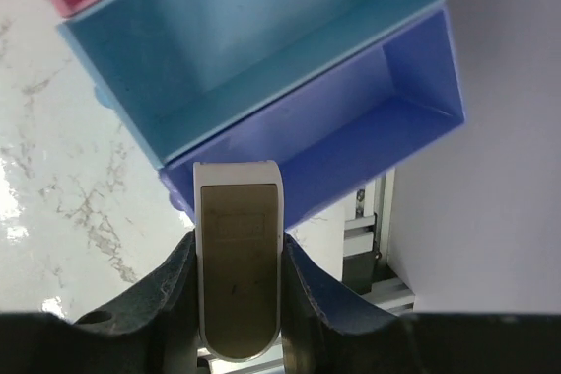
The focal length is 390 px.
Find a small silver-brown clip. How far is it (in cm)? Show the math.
Pixel: (239, 264)
Endpoints: (237, 163), (243, 361)
Size in pixels = sqrt((243 - 237)**2 + (361 - 163)**2) = 198 px
Actual size ~ 6.5 cm
Depth = focal length * actual size / size in pixels = 390 * 6.5 / 198 = 12.8 cm
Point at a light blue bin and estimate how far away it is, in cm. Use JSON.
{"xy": [229, 37], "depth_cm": 24.0}
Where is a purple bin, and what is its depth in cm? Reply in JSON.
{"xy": [405, 97], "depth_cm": 27.3}
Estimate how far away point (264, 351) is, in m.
0.126
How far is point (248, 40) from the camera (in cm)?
24.3
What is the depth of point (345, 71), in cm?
26.7
